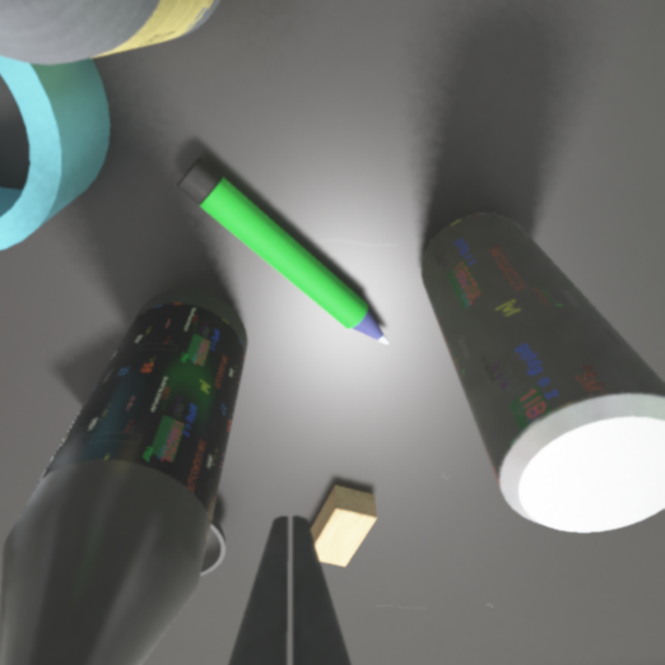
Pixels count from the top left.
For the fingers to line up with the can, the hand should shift 2.7 in right.
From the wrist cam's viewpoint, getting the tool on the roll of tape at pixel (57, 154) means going up.
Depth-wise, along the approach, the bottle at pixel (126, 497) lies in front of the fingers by 1.2 in.
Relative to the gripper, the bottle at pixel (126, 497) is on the left.
